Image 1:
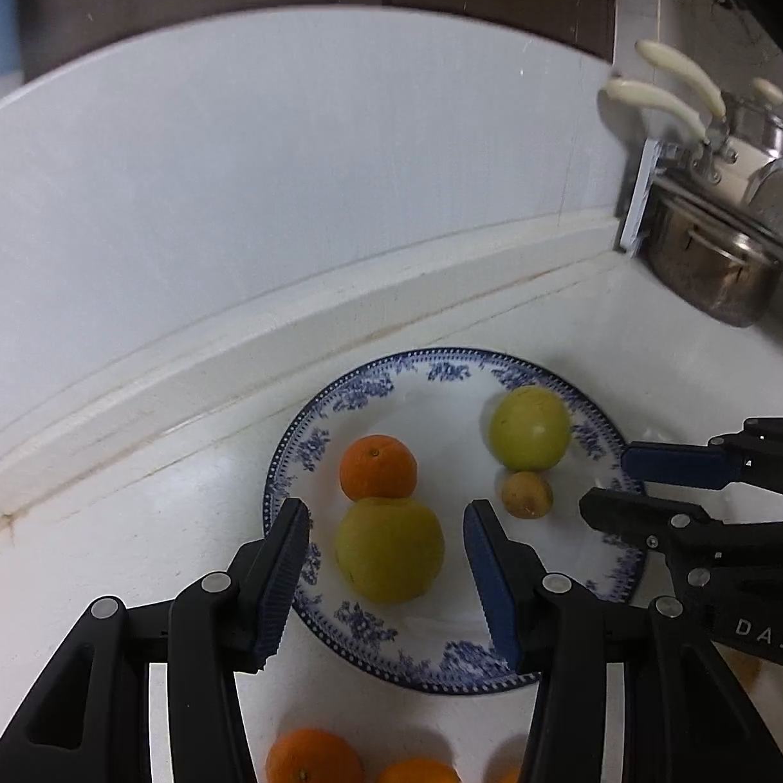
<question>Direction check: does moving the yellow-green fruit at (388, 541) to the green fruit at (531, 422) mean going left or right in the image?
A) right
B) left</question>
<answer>A</answer>
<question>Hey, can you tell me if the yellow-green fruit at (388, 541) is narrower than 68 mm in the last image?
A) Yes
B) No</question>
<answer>A</answer>
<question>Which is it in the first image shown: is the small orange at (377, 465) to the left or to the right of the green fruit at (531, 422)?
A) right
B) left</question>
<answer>B</answer>
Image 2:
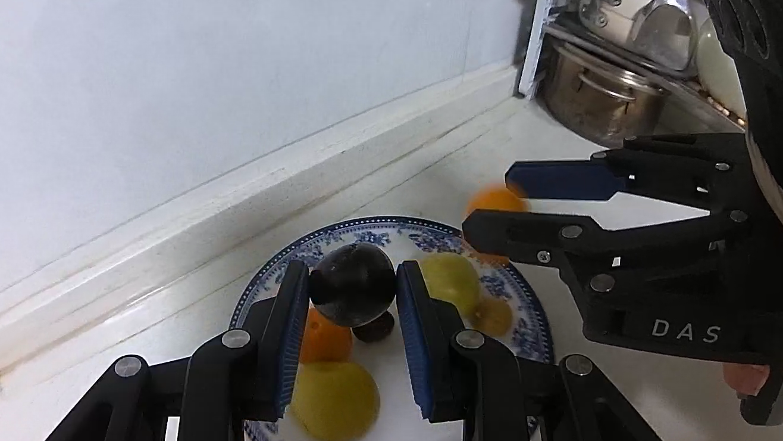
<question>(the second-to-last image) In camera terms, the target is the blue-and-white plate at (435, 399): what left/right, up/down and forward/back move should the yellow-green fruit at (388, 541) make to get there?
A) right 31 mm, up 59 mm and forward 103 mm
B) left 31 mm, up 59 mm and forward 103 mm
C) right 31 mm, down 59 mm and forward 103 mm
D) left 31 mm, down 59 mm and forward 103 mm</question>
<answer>A</answer>
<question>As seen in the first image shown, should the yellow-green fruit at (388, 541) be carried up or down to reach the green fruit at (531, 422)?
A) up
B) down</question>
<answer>A</answer>
